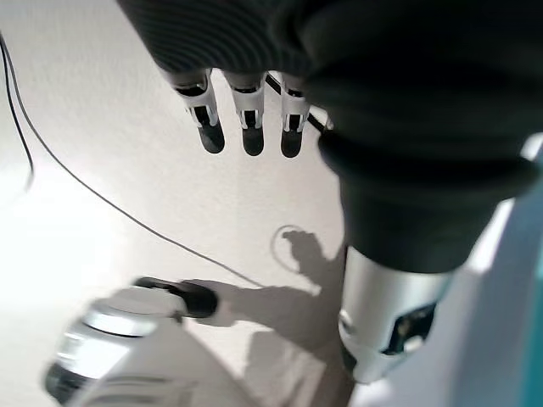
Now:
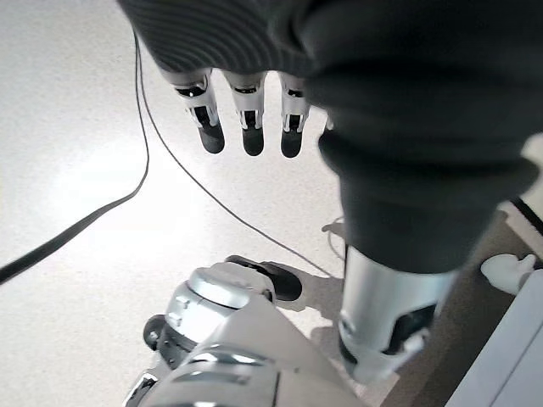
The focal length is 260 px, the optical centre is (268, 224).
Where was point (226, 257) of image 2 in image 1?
[136, 280]
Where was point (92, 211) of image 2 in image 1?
out of view
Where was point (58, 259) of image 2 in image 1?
out of view
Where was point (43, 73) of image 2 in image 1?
out of view
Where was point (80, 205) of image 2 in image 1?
out of view
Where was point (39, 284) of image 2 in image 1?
out of view
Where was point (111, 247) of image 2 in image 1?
out of view
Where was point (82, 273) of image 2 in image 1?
out of view
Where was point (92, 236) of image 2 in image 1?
out of view
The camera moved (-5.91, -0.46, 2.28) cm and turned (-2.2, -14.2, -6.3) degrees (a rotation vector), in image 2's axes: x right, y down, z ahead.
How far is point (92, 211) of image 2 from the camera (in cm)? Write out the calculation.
Match in image 1: out of view, so can't triangulate
Depth by eye: about 61.1 cm
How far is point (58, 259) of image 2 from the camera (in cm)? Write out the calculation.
Match in image 1: out of view, so can't triangulate
Depth by eye: about 59.7 cm
